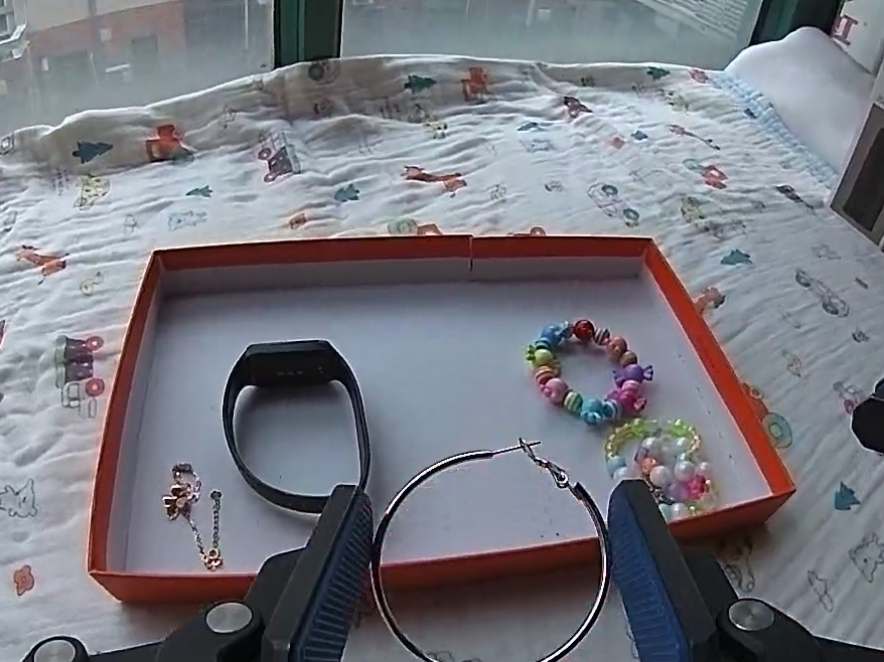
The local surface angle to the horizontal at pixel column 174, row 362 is 2 degrees.
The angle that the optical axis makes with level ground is 46 degrees.
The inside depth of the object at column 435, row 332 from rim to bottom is 3 centimeters.
